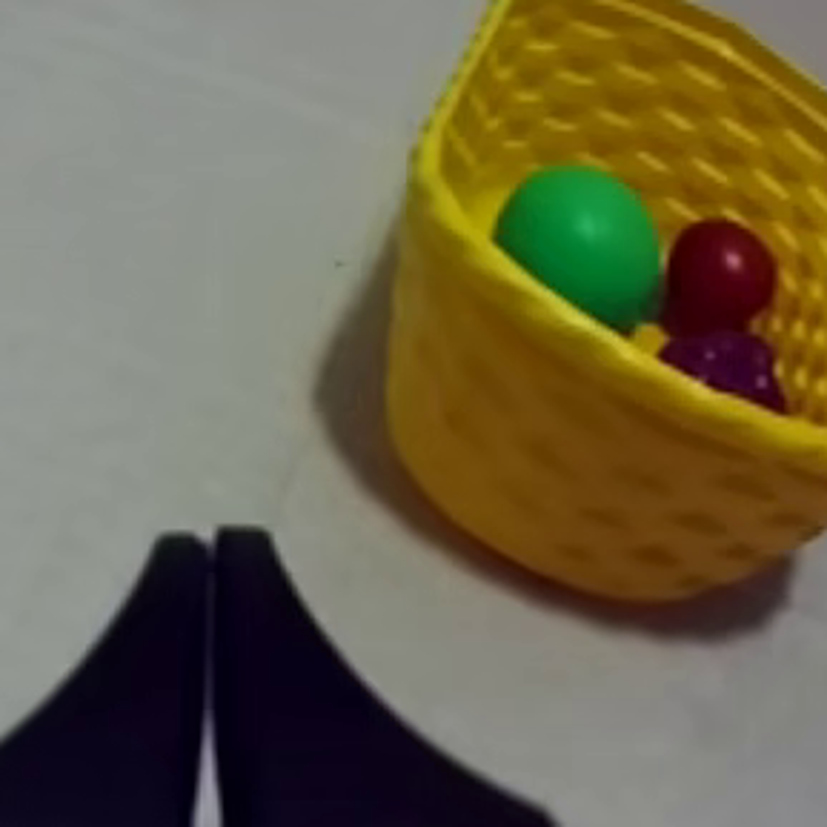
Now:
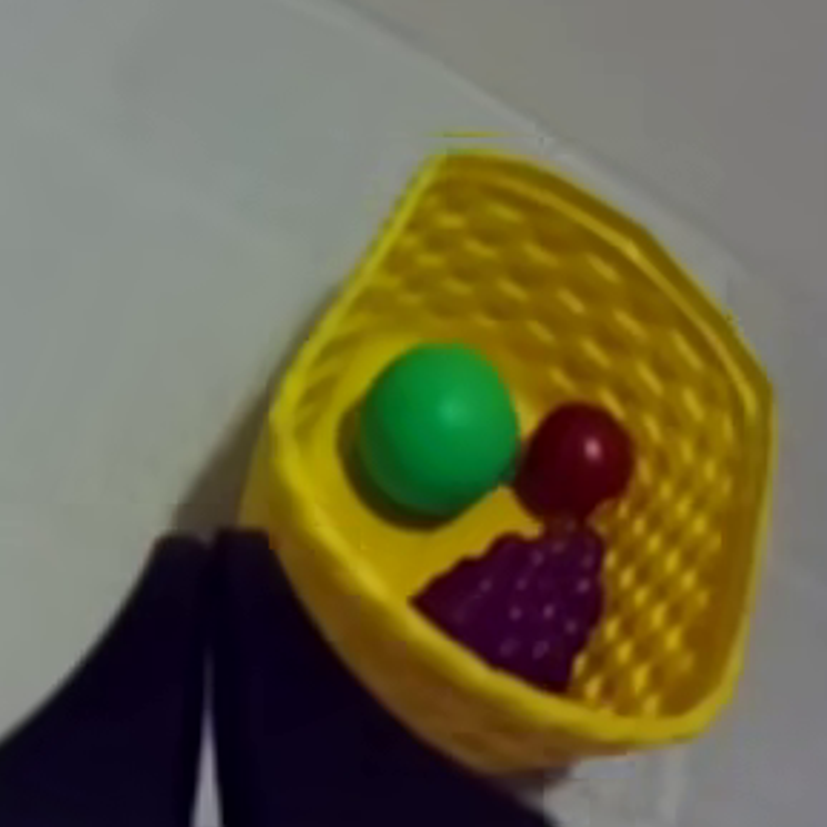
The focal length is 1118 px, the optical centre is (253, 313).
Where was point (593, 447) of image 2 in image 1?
[734, 259]
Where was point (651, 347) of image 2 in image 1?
[766, 151]
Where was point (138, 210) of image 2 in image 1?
[217, 106]
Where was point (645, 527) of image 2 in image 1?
[806, 328]
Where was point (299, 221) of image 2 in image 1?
[382, 105]
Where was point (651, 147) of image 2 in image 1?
hidden
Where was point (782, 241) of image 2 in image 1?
out of view
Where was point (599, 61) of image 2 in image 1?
out of view
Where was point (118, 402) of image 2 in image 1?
[232, 275]
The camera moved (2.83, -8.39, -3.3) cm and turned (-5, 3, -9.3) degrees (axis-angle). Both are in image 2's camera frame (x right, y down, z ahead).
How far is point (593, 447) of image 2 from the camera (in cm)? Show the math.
In image 1: (734, 259)
Lens distortion: too large to triangulate
Depth ≈ 44.1 cm
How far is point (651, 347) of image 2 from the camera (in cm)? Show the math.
In image 1: (766, 151)
Lens distortion: too large to triangulate
Depth ≈ 45.2 cm
